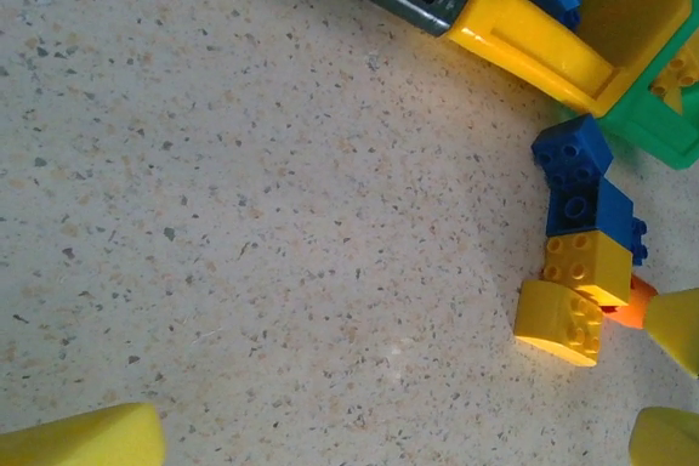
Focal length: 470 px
Prompt: If the camera pans right, does the blue brick at (600, 208) leave the frame earlier or later than whatever is at the centre right now?
Response: later

Prompt: Which of the image's two halves, right or left, should you print if you want the blue brick at (600, 208) out of the print?
Response: left

Prompt: Does moving the yellow brick at (556, 320) to the image centre require increasing its x-coordinate?
Response: no

Prompt: For 'the gripper does not have the yellow brick at (556, 320) on its ___ side' to be accurate in the camera view, which word goes in the blank, left or right?
Response: left

